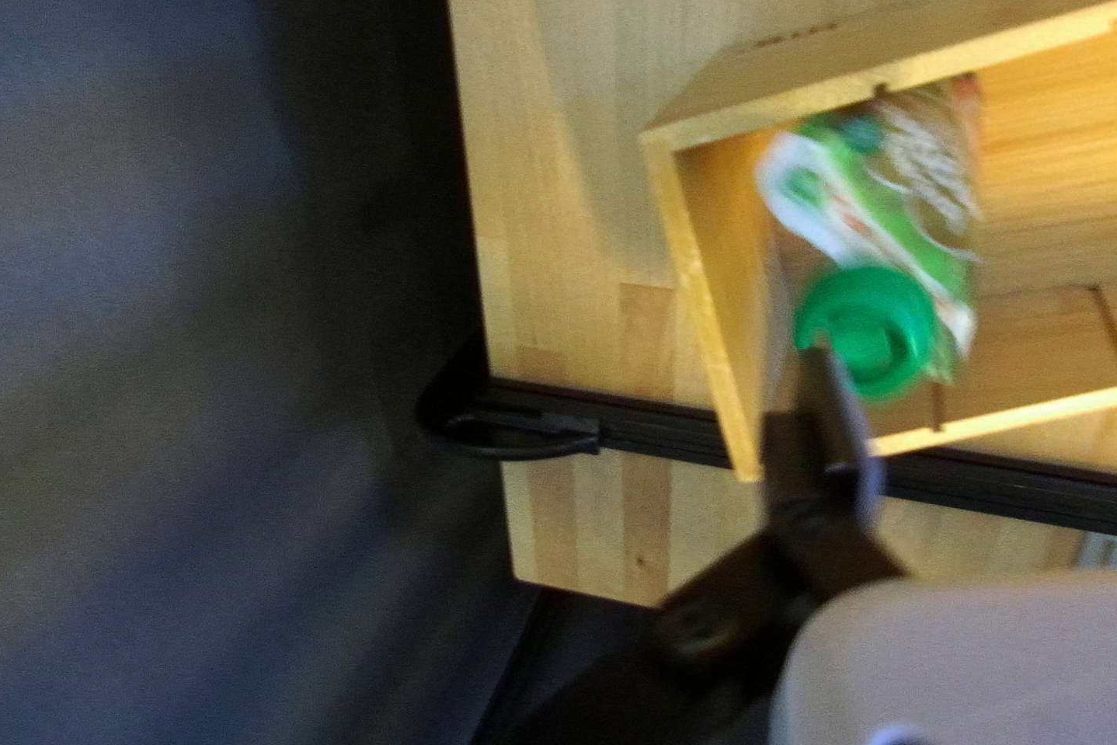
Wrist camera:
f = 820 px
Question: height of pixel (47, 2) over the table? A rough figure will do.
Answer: About 4 cm.

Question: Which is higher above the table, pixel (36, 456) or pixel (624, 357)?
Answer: Pixel (36, 456).

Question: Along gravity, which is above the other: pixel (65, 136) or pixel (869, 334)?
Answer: Pixel (869, 334).

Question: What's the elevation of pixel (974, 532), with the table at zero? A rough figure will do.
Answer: About 0 cm.

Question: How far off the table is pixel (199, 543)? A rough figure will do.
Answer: About 8 cm.

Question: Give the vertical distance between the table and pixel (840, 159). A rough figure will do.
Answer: About 12 cm.

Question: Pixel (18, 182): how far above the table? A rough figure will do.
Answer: About 9 cm.

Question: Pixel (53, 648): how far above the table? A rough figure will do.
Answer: About 16 cm.

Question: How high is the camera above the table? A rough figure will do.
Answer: About 33 cm.

